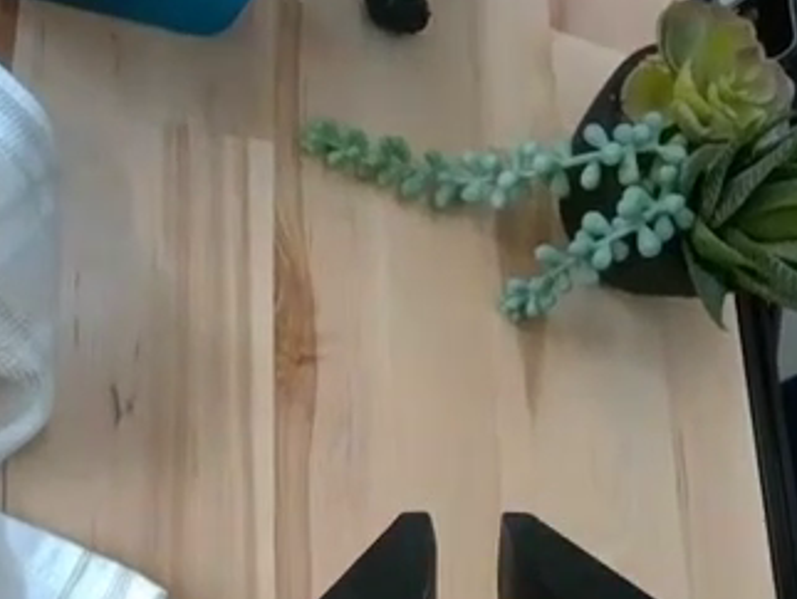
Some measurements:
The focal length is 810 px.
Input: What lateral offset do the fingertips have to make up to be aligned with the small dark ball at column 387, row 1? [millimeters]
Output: 19 to the left
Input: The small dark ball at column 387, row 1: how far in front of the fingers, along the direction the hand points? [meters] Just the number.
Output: 0.258
